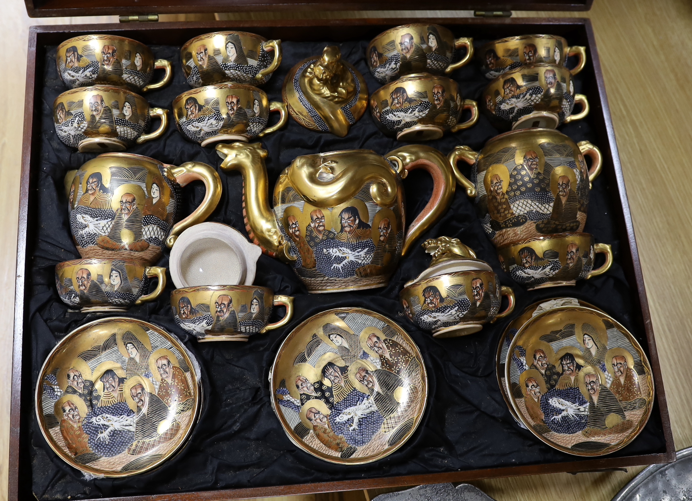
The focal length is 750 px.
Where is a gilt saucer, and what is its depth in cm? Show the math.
Pixel: (118, 397)
Endpoints: (41, 428), (197, 365)
Apparent span = √((197 - 41)² + (428 - 365)²) = 168 px
Physical span ≈ 13.5 cm
Depth = focal length · physical span / apparent span = 750 · 13.5 / 168 = 60.3 cm
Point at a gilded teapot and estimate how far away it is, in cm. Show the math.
Pixel: (338, 211)
Endpoints: (245, 208), (442, 213)
Apparent span = √((442 - 245)² + (213 - 208)²) = 197 px
Physical span ≈ 15.4 cm
Depth = focal length · physical span / apparent span = 750 · 15.4 / 197 = 58.6 cm
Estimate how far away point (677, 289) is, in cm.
69.4
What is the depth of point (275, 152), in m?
0.66
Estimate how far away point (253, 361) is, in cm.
60.8
